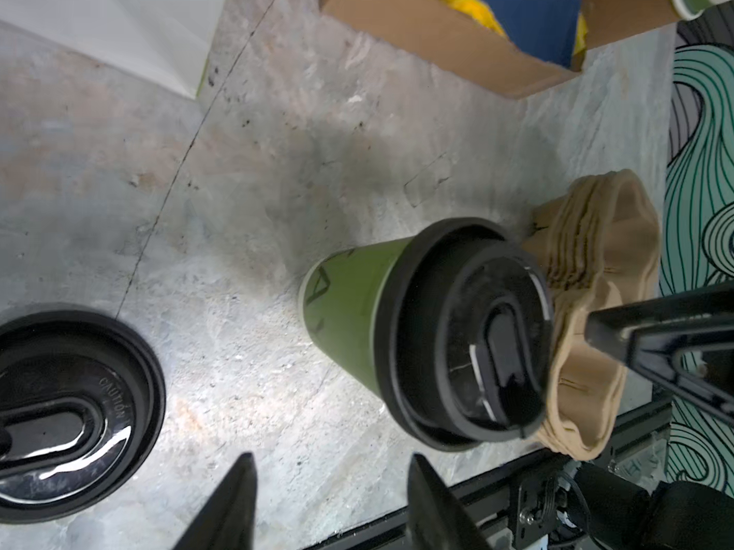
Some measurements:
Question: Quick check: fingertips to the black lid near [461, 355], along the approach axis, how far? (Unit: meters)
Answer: 0.035 meters

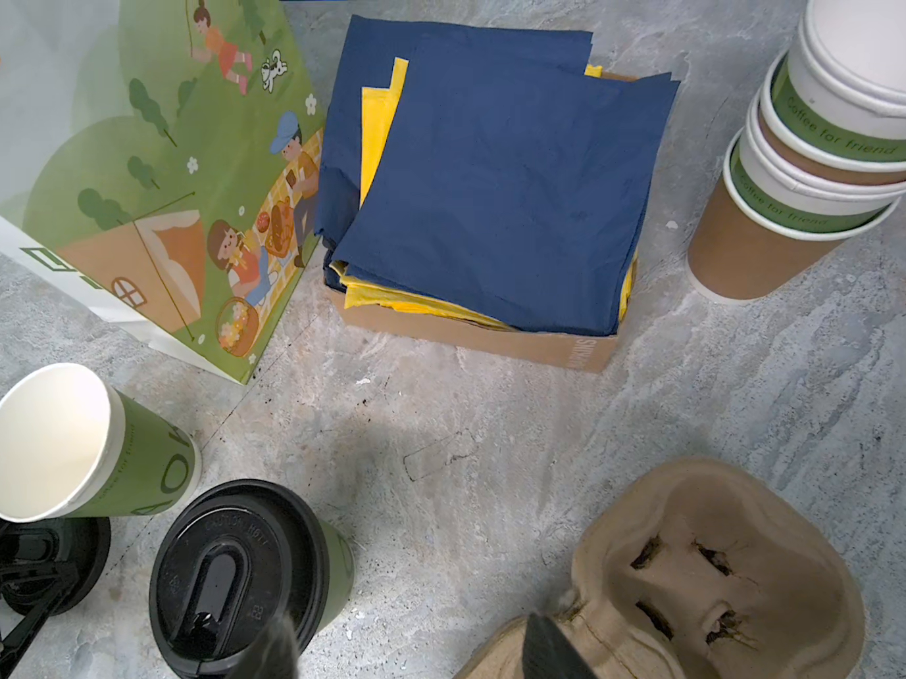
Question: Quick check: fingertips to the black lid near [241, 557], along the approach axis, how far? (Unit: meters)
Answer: 0.089 meters

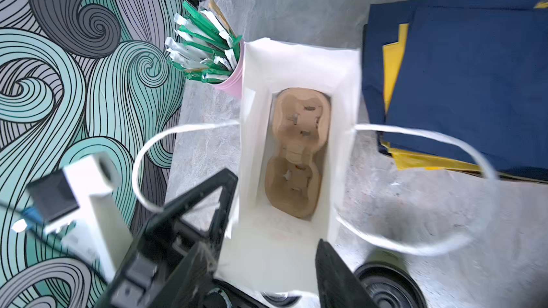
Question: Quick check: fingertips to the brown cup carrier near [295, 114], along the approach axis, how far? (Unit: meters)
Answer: 0.255 meters

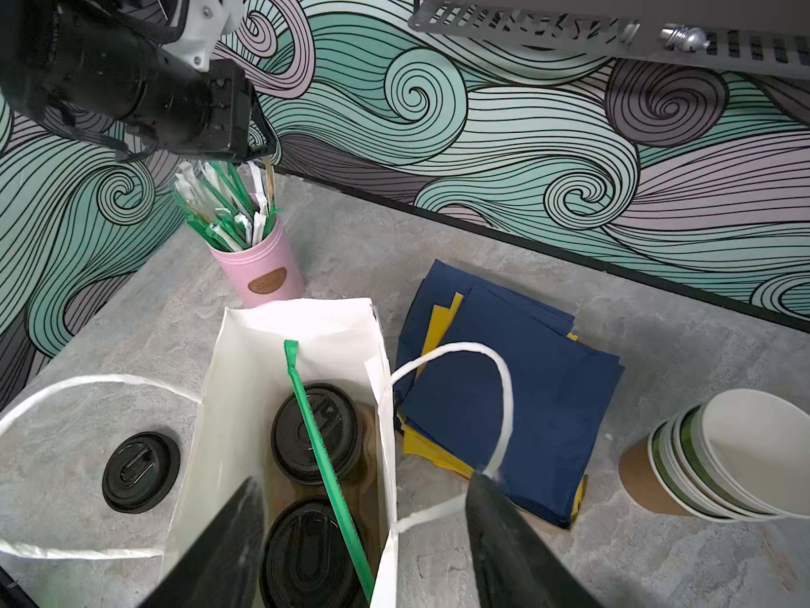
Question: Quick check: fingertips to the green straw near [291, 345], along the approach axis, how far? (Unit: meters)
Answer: 0.181 meters

